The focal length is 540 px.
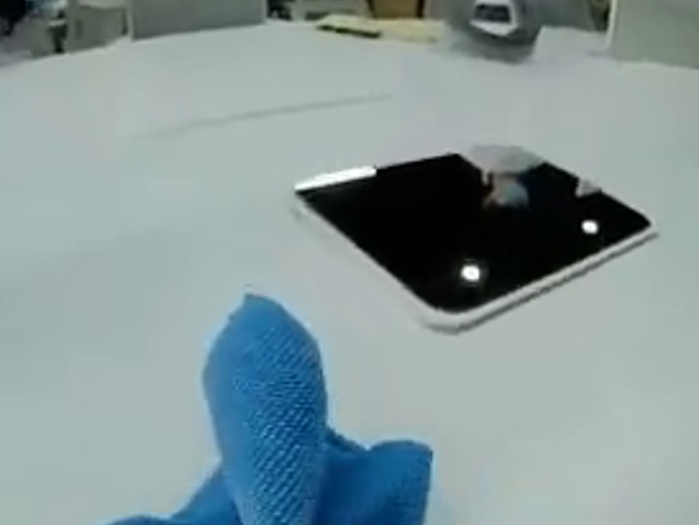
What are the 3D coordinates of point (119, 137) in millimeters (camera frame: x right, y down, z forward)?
(-213, -122, 470)

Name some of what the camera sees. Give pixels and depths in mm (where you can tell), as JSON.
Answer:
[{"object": "blue cloth", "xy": [280, 441], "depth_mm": 116}, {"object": "mirror", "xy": [472, 231]}]

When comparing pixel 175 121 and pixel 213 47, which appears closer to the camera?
pixel 175 121

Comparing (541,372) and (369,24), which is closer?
(541,372)

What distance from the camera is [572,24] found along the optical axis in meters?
1.618

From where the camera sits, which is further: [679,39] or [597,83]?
[679,39]

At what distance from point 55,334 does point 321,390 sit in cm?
17.2

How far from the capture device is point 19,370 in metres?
0.213

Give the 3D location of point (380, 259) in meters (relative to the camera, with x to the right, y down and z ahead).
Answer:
(0.017, -0.001, 0.297)

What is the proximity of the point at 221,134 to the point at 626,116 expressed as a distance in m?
0.527

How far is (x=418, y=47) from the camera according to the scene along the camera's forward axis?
89.3 centimetres

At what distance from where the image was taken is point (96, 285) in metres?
0.272

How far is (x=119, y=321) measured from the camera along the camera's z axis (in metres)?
0.249

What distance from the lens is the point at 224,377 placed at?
0.130 m

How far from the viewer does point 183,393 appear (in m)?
0.213

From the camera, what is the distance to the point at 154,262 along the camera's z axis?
294 millimetres

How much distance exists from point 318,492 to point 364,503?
0.054 ft

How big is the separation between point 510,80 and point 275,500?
2.449ft
